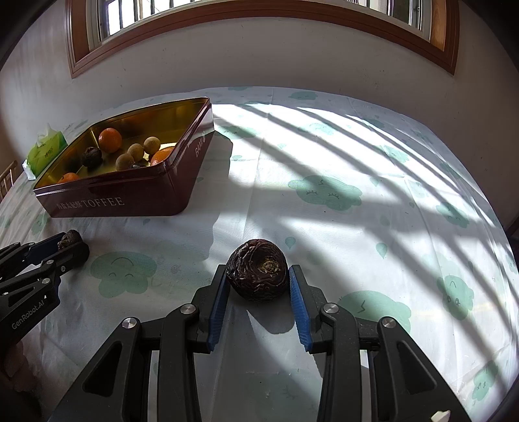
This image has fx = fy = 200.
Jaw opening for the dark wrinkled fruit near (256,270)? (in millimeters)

35 millimeters

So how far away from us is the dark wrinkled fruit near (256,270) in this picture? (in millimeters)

107 millimeters

